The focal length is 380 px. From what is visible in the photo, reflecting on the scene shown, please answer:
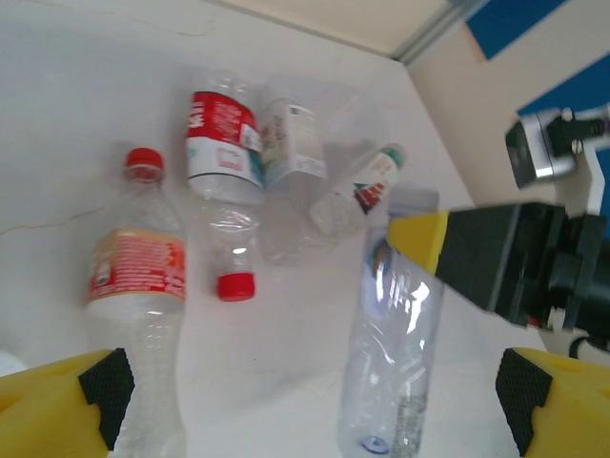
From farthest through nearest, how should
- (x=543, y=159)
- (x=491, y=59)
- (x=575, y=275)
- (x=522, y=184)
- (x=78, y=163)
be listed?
(x=491, y=59) > (x=78, y=163) > (x=522, y=184) > (x=543, y=159) > (x=575, y=275)

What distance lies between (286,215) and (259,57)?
23.3 cm

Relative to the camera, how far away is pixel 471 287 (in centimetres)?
18.7

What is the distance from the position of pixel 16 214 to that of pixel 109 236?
7.6cm

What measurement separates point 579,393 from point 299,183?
30.7 centimetres

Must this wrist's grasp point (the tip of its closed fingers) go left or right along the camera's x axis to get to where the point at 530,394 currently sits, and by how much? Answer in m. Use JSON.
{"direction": "right", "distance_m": 0.046}

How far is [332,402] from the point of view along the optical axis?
1.139ft

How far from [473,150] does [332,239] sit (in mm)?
462

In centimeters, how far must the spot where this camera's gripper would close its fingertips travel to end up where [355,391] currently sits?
17.5

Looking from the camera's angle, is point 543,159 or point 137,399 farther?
point 137,399

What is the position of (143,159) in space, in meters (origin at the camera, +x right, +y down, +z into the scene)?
(-0.128, -0.054, 0.294)

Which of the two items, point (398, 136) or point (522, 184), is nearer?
point (522, 184)

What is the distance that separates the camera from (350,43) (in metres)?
0.70

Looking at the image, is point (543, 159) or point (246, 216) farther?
point (246, 216)

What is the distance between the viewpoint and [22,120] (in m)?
0.29

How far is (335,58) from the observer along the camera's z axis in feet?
2.02

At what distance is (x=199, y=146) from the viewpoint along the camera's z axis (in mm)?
319

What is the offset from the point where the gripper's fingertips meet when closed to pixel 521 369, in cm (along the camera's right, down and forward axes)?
(4.6, -0.4, -1.2)

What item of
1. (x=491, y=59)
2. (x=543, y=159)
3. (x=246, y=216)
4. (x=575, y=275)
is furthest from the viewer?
(x=491, y=59)

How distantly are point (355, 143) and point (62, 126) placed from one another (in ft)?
1.20

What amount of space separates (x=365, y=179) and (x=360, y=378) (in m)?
0.22

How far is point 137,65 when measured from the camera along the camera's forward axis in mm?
373

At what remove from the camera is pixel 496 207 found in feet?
0.61

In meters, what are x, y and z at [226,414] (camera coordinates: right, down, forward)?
(-0.061, 0.143, 0.287)

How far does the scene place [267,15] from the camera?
1.873 ft

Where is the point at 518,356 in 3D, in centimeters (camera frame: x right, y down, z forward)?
(4.8, 2.9, 8.4)

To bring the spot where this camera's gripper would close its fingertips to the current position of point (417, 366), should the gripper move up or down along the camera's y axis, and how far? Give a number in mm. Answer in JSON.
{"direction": "down", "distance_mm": 54}
